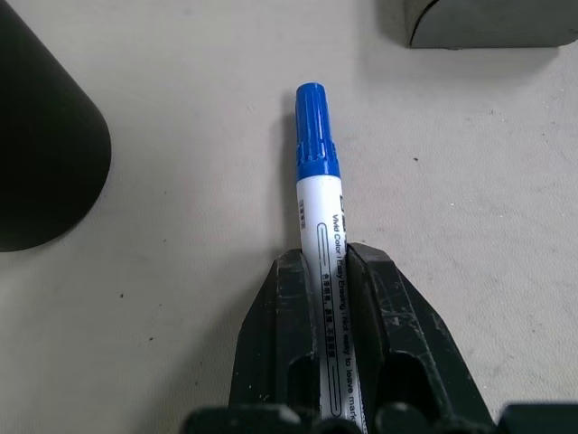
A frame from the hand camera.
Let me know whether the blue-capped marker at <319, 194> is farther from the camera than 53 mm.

yes

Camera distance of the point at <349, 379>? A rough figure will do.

about 89 mm

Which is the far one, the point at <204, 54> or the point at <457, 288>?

the point at <204, 54>

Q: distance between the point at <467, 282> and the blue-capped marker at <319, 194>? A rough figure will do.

about 53 mm

